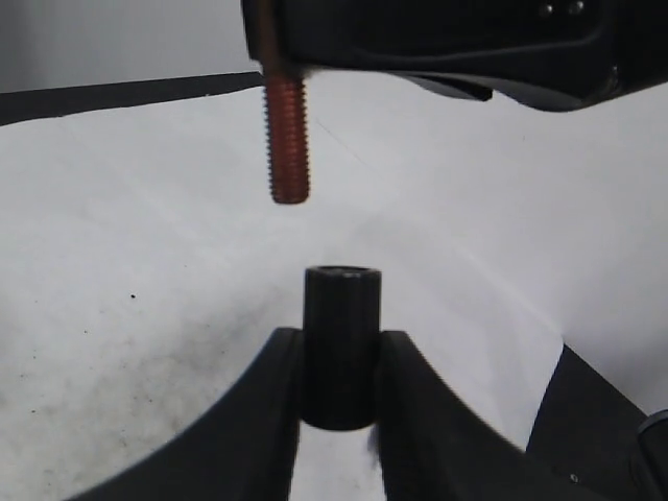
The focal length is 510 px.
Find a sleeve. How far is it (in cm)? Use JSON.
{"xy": [341, 346], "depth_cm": 11.0}
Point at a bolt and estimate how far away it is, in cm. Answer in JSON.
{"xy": [289, 141], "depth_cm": 11.3}
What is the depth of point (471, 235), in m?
0.768
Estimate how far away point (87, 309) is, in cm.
40.5
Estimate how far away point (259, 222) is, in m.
0.582
